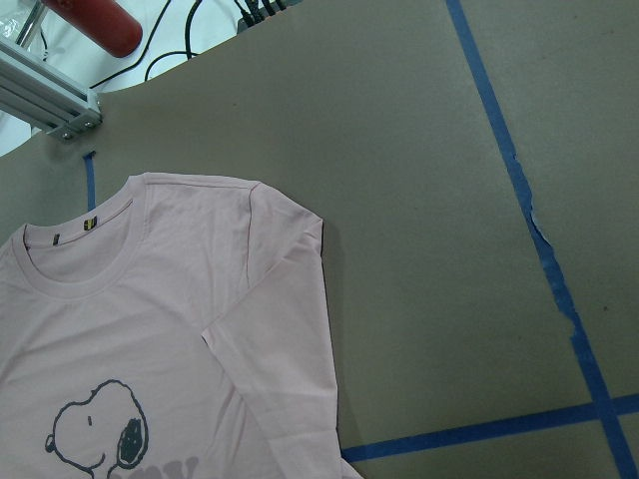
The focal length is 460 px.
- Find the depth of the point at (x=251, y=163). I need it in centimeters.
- about 42.7 cm
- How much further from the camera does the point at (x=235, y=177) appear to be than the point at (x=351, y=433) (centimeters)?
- about 9.6 cm
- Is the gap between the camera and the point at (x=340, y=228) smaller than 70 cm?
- yes
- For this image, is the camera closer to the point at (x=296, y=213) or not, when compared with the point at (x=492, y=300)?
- no
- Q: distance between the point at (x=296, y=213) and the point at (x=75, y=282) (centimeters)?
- about 25.2 cm
